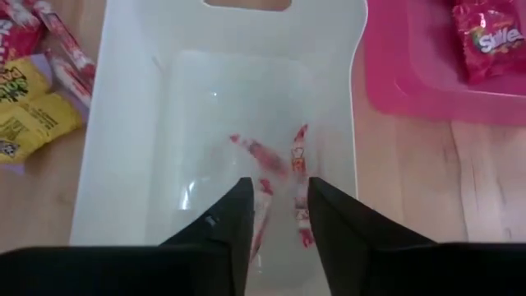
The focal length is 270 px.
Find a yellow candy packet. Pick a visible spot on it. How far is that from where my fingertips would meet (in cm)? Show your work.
Where the fingertips would meet: at (287, 192), depth ≈ 10.9 cm
Yellow candy packet: at (39, 119), depth ≈ 16.9 cm
Ahead = object depth − fingertip depth = 16.9 − 10.9 = 6.0 cm
Right of the fingertips ≈ -15.3 cm
Down from the fingertips ≈ -3.6 cm
Straight-line distance = √(ahead² + right² + down²) = √(6.0² + (-15.3)² + (-3.6)²) = 16.8 cm
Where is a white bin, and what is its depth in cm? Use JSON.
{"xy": [214, 72], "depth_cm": 21.2}
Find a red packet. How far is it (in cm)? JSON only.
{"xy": [488, 21], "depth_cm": 23.9}
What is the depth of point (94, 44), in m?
0.208
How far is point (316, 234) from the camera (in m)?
0.094
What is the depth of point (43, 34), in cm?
20.0
